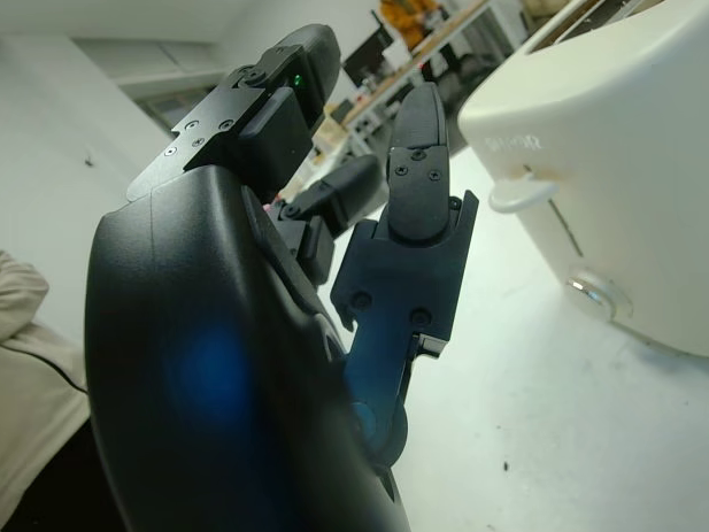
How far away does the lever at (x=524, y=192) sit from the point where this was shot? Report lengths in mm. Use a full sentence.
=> The distance between the lens and the lever at (x=524, y=192) is 178 millimeters.
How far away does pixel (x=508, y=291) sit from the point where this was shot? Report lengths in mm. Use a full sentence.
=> The distance between the lens and pixel (x=508, y=291) is 320 millimeters.
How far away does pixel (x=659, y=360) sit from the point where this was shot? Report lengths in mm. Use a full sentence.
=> The distance between the lens and pixel (x=659, y=360) is 208 millimeters.
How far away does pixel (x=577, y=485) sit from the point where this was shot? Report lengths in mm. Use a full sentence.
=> The distance between the lens and pixel (x=577, y=485) is 193 millimeters.
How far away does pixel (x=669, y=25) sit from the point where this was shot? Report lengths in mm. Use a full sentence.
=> The distance between the lens and pixel (x=669, y=25) is 111 millimeters.
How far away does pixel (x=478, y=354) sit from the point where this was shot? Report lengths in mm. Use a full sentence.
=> The distance between the lens and pixel (x=478, y=354) is 295 millimeters.
